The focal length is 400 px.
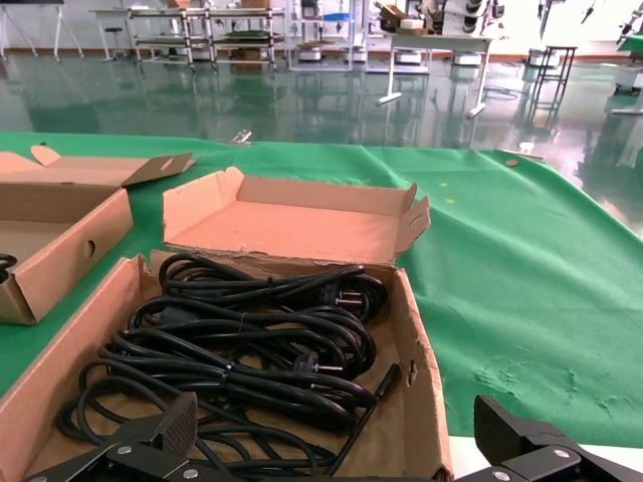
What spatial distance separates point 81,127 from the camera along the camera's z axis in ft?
9.406

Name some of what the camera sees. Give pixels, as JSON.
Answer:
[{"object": "cords", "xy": [252, 340]}]

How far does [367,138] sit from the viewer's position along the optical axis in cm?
282.1

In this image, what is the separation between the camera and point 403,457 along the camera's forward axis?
247mm

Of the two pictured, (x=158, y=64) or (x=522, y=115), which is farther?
(x=158, y=64)

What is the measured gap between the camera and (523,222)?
499 mm

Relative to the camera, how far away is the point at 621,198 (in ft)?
6.595

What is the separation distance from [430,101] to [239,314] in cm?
358.8

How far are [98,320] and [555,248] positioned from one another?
470 millimetres

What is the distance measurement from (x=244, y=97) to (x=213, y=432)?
371.2cm

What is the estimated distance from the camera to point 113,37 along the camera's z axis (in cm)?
441.2

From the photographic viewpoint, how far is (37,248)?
47.7cm

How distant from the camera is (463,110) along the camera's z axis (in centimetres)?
331.2

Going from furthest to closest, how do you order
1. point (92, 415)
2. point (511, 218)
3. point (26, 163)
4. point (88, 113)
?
point (88, 113) > point (26, 163) > point (511, 218) > point (92, 415)

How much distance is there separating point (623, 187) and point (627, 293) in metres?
2.211

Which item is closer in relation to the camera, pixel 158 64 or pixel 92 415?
pixel 92 415

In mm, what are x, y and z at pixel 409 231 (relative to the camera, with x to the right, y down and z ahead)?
(90, -12, 413)

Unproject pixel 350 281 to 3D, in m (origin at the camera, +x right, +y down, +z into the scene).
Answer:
(0.023, 0.034, 0.340)
